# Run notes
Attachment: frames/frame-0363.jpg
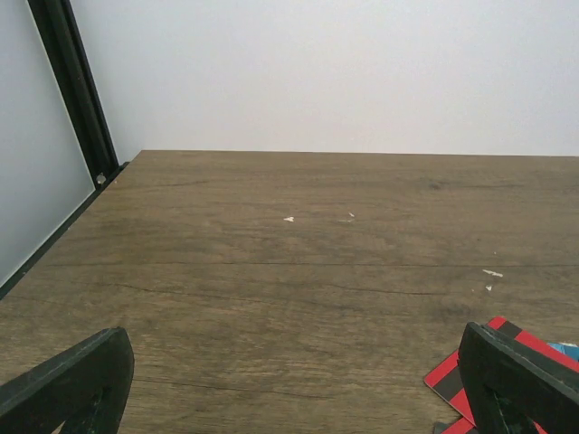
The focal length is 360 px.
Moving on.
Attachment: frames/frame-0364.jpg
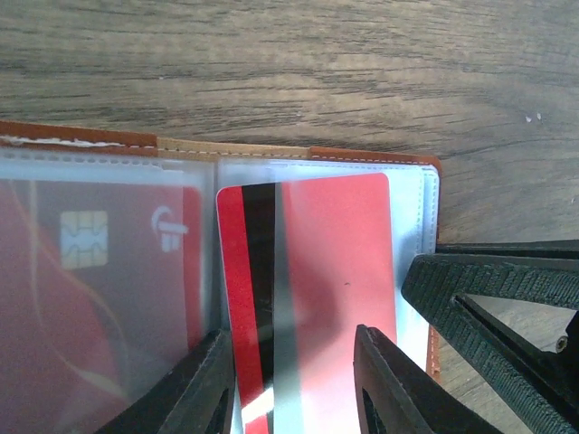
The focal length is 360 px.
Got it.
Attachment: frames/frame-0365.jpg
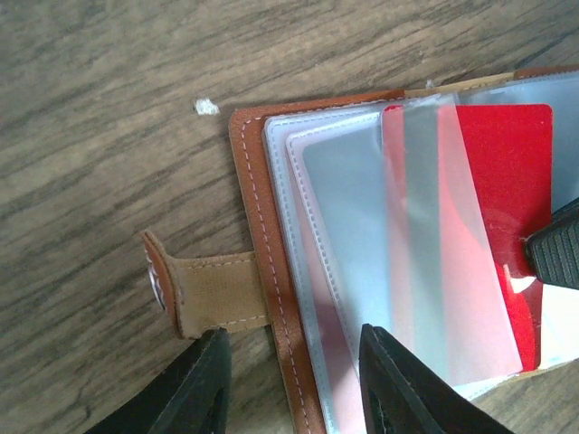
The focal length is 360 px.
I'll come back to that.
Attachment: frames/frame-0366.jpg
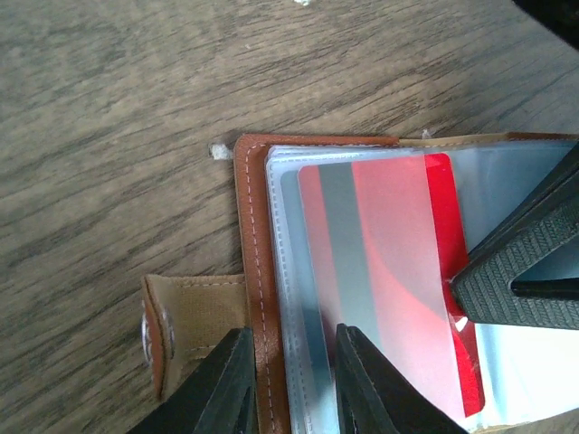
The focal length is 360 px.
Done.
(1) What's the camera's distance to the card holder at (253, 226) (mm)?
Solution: 101 mm.
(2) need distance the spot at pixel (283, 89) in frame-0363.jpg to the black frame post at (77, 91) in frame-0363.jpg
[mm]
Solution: 250 mm.
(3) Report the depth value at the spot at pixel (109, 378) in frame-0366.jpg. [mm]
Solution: 86 mm.
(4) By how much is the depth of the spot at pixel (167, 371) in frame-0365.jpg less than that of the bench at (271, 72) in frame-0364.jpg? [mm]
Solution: 31 mm.
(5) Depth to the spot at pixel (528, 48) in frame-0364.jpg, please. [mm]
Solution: 153 mm.
